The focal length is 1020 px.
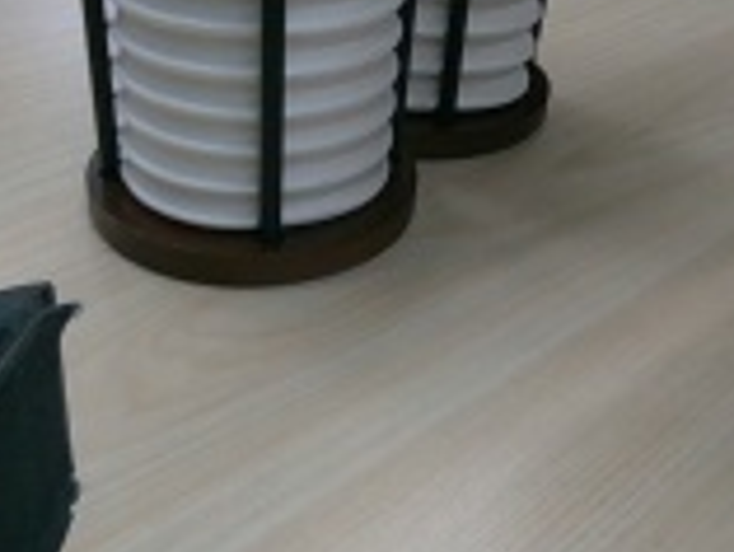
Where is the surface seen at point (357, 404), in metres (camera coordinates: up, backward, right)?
(-0.032, -0.256, -0.002)

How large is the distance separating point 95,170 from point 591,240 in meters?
0.159

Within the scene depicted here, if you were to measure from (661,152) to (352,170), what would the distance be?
140 millimetres

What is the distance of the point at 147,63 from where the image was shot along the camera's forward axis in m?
0.276

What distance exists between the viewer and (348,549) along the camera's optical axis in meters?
0.218

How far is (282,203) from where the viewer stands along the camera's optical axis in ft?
0.944

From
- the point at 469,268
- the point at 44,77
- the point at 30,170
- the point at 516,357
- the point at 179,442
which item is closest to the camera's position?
the point at 179,442

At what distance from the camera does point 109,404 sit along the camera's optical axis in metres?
0.252

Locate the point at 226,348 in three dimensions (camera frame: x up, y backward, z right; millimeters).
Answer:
(-19, -272, -37)

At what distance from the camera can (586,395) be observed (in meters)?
0.264

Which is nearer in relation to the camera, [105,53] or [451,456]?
[451,456]

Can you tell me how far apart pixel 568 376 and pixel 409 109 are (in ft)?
0.439

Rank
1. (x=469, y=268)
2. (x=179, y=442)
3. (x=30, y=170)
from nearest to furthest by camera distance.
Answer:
(x=179, y=442) → (x=469, y=268) → (x=30, y=170)

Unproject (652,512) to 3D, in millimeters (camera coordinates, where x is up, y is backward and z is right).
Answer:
(-54, -232, 65)

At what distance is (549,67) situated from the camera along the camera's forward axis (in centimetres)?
43.7

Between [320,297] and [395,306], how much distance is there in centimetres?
2.2

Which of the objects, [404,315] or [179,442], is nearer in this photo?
[179,442]

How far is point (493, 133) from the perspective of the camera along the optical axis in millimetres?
367

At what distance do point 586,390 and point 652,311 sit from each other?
0.144 feet

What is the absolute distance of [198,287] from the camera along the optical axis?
0.966ft

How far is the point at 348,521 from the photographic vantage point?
0.225 metres

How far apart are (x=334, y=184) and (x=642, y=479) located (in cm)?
12.0

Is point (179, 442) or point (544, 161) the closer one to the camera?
point (179, 442)
